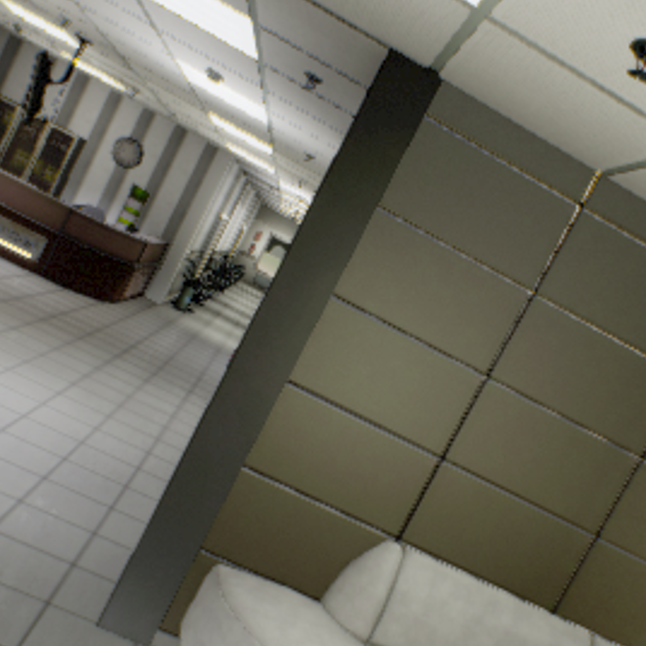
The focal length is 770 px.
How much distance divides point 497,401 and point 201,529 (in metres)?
1.70

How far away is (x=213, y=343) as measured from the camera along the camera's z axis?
47.6 ft

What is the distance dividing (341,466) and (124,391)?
504cm

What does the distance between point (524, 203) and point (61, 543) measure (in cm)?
334

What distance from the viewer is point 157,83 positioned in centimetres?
1042

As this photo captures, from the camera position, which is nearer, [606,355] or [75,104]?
[606,355]

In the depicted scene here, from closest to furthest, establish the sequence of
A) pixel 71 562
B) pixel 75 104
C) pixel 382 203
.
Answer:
pixel 382 203 → pixel 71 562 → pixel 75 104

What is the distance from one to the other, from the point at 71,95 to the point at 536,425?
13.7 m

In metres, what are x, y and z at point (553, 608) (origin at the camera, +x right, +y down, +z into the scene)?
(1.31, 1.62, 4.15)

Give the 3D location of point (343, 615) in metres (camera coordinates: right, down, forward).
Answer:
(0.11, 1.53, 3.89)

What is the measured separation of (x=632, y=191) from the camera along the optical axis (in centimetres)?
391

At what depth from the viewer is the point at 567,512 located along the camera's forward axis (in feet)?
13.5

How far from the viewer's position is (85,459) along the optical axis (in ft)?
20.2

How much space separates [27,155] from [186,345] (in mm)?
5253

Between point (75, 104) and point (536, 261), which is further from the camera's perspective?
point (75, 104)

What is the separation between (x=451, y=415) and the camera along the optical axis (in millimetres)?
4028

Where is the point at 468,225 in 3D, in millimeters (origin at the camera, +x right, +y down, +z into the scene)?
(756, -482, 3940)

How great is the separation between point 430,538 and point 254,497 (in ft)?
3.21

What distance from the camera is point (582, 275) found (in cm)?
399

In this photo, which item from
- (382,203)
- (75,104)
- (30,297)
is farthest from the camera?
(75,104)

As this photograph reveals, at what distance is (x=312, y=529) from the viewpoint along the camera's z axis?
4.05 metres

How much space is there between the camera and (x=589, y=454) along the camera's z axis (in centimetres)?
408

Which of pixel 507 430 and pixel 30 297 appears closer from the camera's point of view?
pixel 507 430
